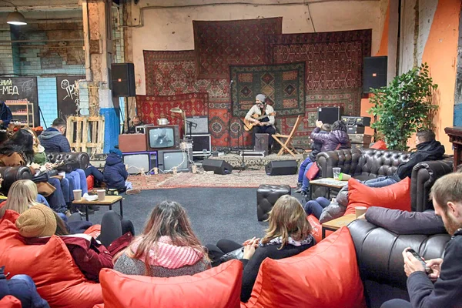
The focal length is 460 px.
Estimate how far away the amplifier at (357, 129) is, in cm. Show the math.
Edge pixels: (347, 129), (364, 129)
Physical span ≈ 35.8 cm
Span in pixels = 364 − 347 = 17 px
Depth = focal length × physical span / span in pixels = 460 × 35.8 / 17 = 968.7 cm
